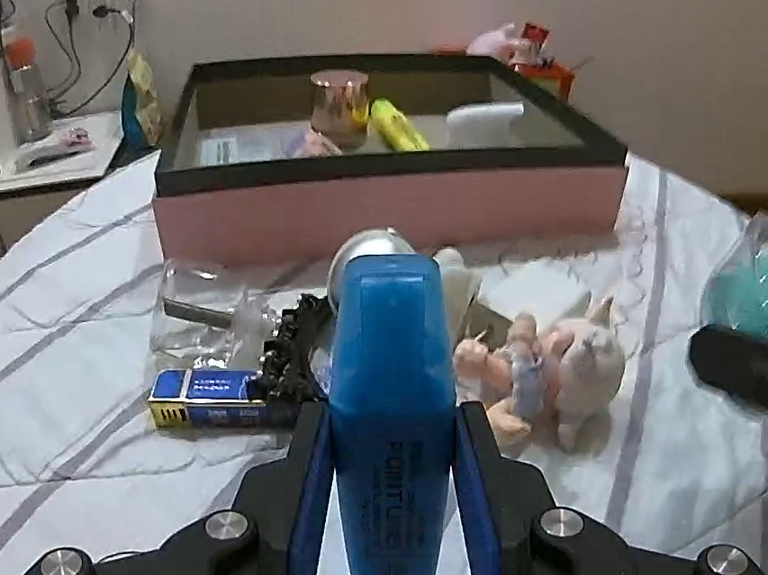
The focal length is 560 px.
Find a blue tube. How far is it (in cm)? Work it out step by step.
Location: (392, 388)
Endpoints: (332, 435), (454, 435)
Apparent size = 454 - 332 = 122 px
Real size ≈ 2.2 cm
Distance from the camera = focal length * real size / apparent size = 560 * 2.2 / 122 = 10.1 cm
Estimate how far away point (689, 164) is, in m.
1.792
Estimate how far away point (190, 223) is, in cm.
27.4
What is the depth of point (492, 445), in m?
0.095
